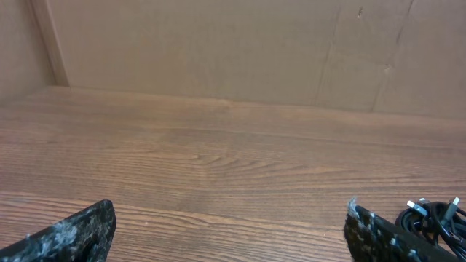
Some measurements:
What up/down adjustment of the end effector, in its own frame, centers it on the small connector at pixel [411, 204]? down by 14.6 cm
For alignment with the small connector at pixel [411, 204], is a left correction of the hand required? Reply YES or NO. NO
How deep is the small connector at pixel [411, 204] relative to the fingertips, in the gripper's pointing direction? ~16.1 cm
